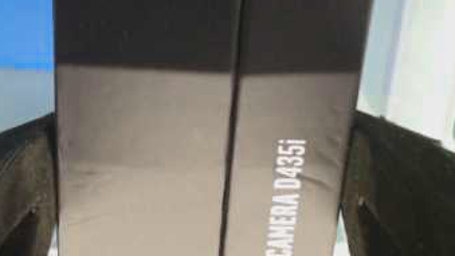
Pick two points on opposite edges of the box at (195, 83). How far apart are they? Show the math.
Real span: about 5.0 cm
Endpoints: (57, 83), (359, 83)
Span in the image = 359 - 57 = 302 px
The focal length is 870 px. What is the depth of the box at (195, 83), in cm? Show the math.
Depth = focal length * real span / span in the image = 870 * 5.0 / 302 = 14.4 cm
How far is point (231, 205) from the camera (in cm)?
15.7
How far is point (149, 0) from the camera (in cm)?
13.9
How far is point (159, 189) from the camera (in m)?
0.15
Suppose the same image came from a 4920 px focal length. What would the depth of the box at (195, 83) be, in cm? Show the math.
Depth = focal length * real span / span in the image = 4920 * 5.0 / 302 = 81.5 cm
